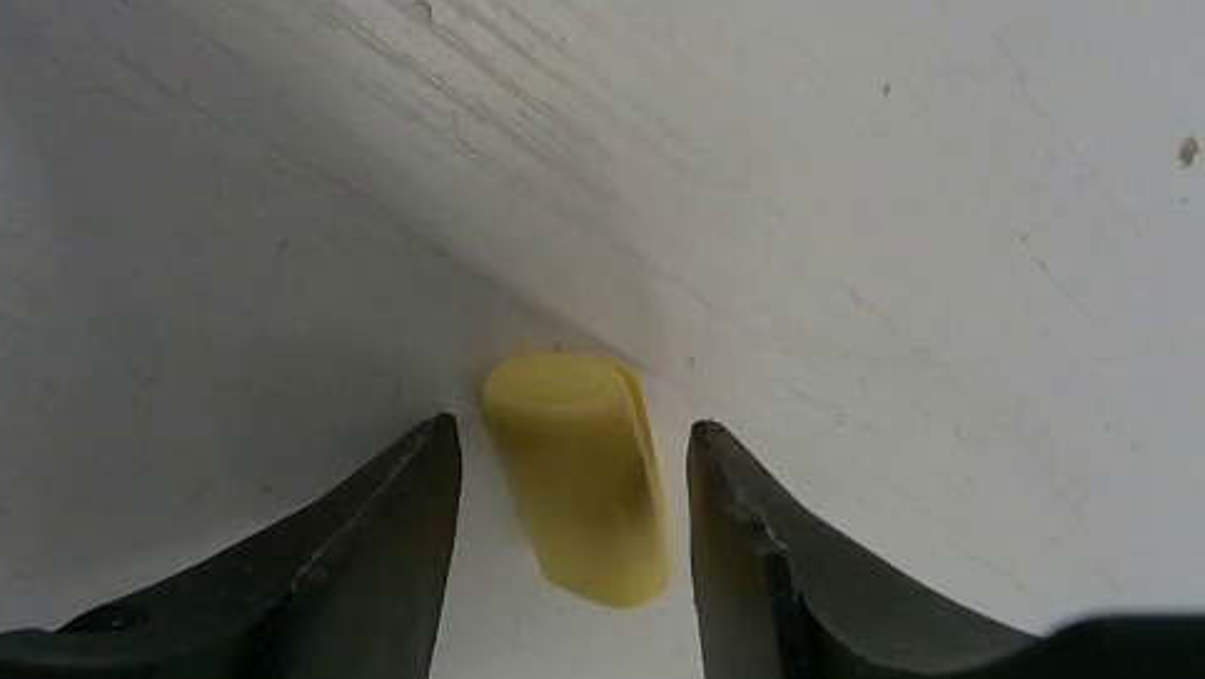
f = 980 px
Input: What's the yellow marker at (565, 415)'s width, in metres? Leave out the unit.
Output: 0.023
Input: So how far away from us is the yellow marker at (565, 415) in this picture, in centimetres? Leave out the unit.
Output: 14.0
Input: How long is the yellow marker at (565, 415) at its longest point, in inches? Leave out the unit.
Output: 1.7
